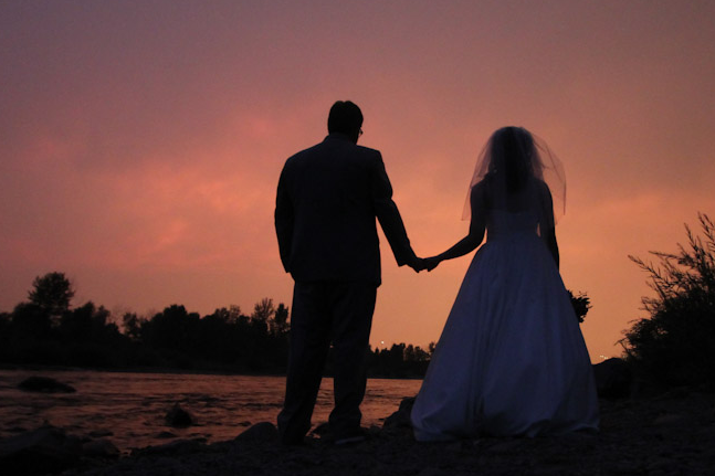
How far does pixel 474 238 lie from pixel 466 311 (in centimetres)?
69

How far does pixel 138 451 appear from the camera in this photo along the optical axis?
7.08 m

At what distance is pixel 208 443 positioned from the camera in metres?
8.48

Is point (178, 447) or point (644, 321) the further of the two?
point (644, 321)

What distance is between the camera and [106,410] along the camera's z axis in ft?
46.6

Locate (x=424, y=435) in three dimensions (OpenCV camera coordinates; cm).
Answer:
(55, 160, 560)

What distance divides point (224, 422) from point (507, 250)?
7.35 metres

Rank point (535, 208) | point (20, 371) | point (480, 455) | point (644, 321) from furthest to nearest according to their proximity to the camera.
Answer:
1. point (20, 371)
2. point (644, 321)
3. point (535, 208)
4. point (480, 455)

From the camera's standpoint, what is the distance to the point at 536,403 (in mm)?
5354

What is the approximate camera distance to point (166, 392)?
20.6 m

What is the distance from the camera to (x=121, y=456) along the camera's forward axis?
23.9ft

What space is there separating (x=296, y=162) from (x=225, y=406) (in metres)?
10.1

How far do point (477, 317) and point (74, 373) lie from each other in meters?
34.8

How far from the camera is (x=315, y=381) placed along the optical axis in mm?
6414

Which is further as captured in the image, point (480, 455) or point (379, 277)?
point (379, 277)

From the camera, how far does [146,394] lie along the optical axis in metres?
19.6

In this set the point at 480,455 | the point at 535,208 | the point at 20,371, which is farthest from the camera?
the point at 20,371

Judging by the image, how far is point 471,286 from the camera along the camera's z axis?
19.4 feet

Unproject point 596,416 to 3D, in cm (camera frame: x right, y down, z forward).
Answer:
(192, 144, 544)

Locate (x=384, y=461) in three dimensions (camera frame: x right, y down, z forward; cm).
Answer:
(19, 155, 485)

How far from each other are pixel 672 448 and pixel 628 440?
23.9 inches

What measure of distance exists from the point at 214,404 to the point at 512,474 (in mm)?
12734

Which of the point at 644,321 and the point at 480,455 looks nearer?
the point at 480,455
